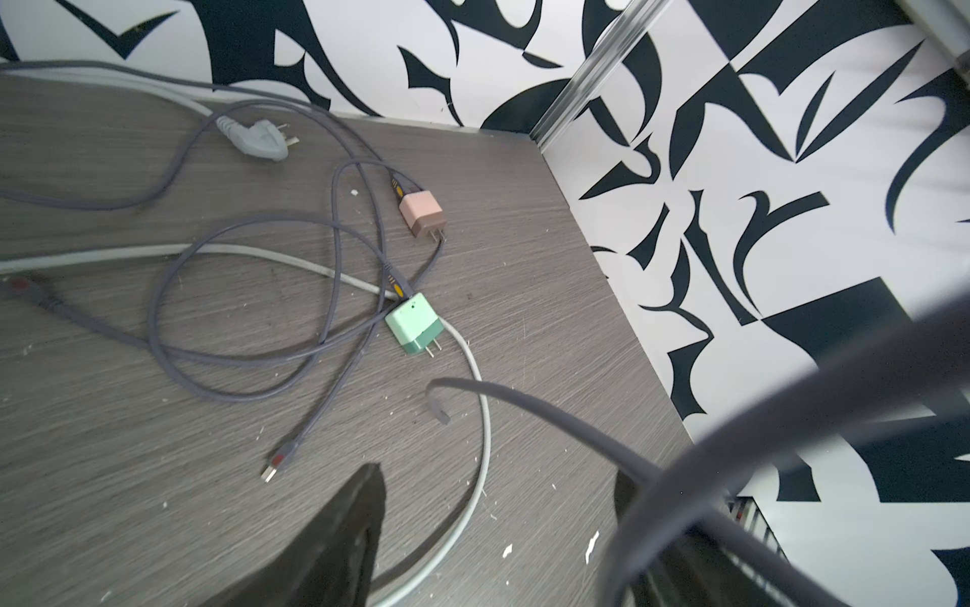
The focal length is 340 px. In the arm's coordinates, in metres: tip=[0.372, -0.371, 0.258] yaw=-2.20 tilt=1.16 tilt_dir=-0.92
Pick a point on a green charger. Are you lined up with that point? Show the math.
Green charger: at (416, 325)
Spot straight below the gripper: (326, 520)
Gap right in the image ≈ 0.036 m
Gap up in the image ≈ 0.152 m
Image right, in the arm's axes = (cos(yaw), sin(yaw)) = (cos(-2.20), sin(-2.20)) = (-0.589, -0.808)
Image up, in the arm's axes = (-sin(yaw), cos(yaw)) = (0.808, -0.589)
Move = gap right × image right + gap up × image up = 0.036 × (-0.589, -0.808) + 0.152 × (0.808, -0.589) = (0.102, -0.119) m
Goal = tip + move = (0.372, -0.371) + (0.102, -0.119) = (0.474, -0.490) m
Length of the move = √(0.102² + (-0.119)²) = 0.157 m
Lined up (within 0.02 m)? 0.157 ≥ 0.02, so no
